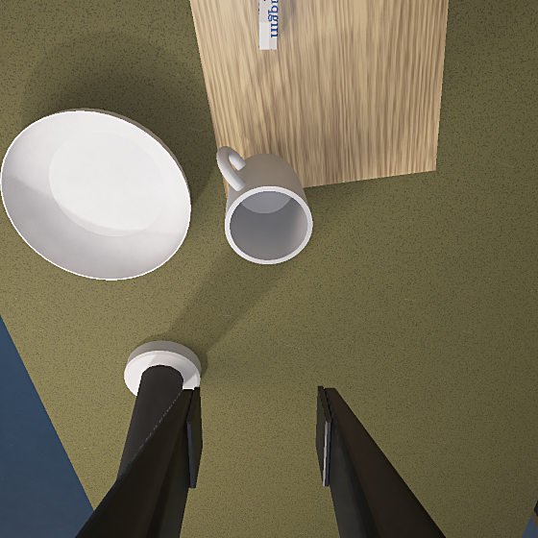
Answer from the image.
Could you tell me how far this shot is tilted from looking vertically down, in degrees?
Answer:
33
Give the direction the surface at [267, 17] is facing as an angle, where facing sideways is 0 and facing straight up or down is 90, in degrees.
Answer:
90
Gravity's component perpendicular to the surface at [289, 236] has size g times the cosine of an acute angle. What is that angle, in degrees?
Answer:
89
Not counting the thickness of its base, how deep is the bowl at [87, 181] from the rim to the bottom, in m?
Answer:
0.04
